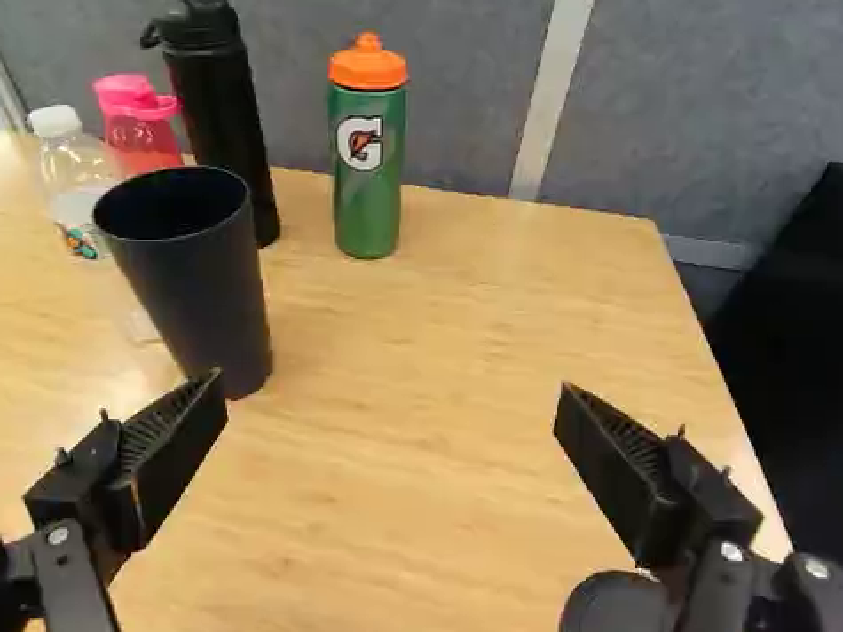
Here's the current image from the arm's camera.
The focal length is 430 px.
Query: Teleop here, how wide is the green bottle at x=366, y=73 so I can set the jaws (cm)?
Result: 7.0 centimeters
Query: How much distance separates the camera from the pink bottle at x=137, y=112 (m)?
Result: 0.403 meters
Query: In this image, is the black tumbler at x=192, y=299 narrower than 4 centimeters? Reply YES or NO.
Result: NO
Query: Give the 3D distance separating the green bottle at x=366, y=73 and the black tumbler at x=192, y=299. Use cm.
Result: 23.8 centimeters
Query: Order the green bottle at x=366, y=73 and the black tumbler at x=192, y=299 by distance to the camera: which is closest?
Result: The black tumbler
